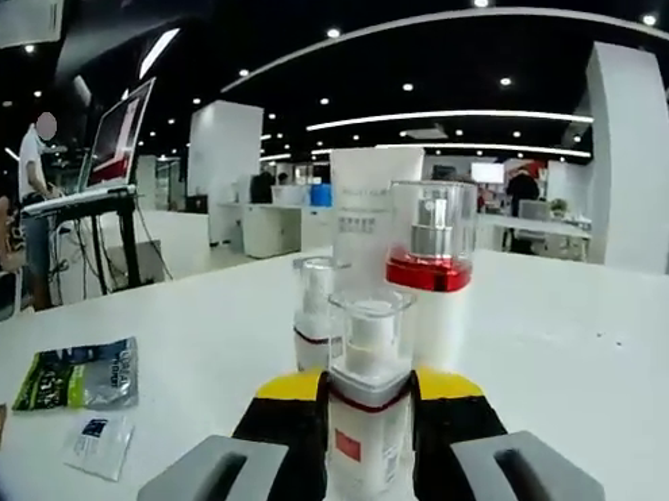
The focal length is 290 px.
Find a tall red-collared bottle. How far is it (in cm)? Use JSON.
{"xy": [430, 253], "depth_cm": 12.8}
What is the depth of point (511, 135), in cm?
484.4
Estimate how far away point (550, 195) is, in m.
4.547
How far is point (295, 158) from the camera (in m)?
5.350
